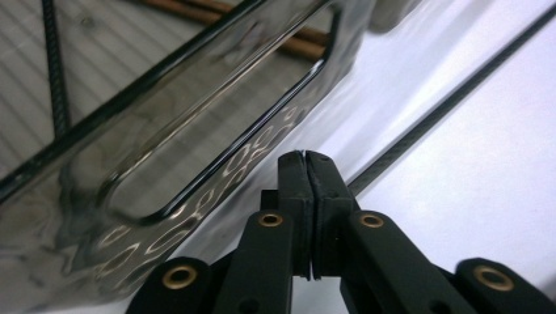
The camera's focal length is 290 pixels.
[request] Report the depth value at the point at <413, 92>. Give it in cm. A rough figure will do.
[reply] 14 centimeters or so.
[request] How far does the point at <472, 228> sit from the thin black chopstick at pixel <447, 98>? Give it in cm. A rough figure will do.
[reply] Approximately 6 centimeters.
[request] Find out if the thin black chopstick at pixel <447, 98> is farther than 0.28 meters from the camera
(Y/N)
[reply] N
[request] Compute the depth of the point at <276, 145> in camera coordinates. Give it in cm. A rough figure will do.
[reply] The camera is 13 centimeters from the point at <276, 145>.
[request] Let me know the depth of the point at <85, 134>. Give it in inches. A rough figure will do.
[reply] Approximately 2 inches.
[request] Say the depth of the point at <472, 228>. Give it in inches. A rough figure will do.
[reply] 5 inches, roughly.
